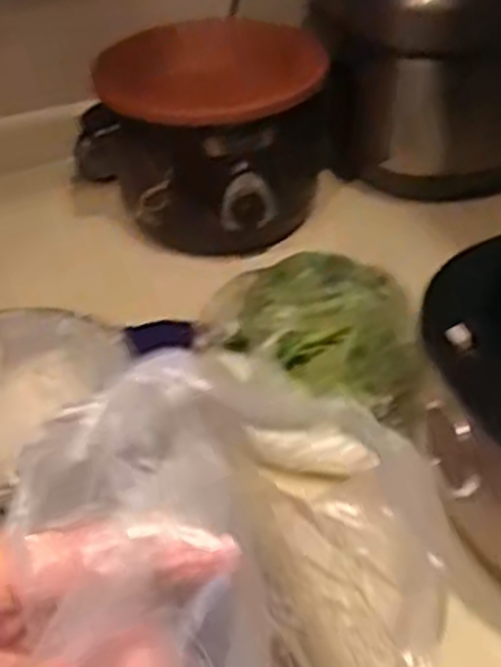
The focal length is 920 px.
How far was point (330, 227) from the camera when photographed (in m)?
1.037

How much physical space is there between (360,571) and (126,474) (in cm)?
9.8

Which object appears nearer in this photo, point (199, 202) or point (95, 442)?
point (95, 442)

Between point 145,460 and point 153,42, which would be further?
point 153,42

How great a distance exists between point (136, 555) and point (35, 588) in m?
0.028

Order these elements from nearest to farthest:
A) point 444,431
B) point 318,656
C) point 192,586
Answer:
point 192,586 → point 318,656 → point 444,431

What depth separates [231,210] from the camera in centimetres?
89.6

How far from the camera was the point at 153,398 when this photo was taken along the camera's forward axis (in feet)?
0.766

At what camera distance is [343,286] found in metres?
0.793

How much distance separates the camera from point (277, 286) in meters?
0.793

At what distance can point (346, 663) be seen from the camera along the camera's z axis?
0.306m

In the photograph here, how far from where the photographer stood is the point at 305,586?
298 millimetres

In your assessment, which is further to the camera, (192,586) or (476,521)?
(476,521)

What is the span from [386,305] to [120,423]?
1.949 ft

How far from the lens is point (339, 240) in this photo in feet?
3.411

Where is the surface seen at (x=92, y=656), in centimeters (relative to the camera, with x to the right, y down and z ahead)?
(-3.7, 7.5, 22.3)

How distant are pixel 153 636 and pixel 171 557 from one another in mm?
20

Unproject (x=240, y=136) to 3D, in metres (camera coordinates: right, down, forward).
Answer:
(-0.009, -0.183, 0.840)

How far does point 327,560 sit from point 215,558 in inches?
3.49

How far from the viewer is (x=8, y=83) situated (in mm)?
1596

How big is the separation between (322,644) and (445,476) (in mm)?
324

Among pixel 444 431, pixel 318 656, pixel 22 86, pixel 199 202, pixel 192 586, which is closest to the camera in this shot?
pixel 192 586

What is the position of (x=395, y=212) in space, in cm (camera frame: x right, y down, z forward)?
(16.4, -13.8, 103.5)
